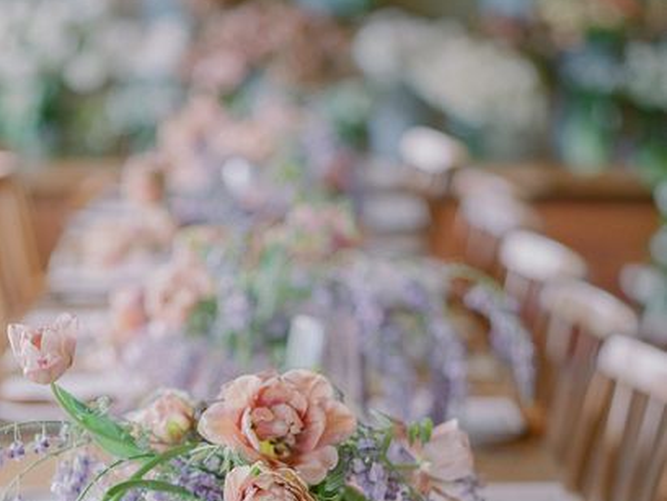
How long does the pink peony bloom located at (281, 421) measure from end to end in m? -> Around 0.12 m.
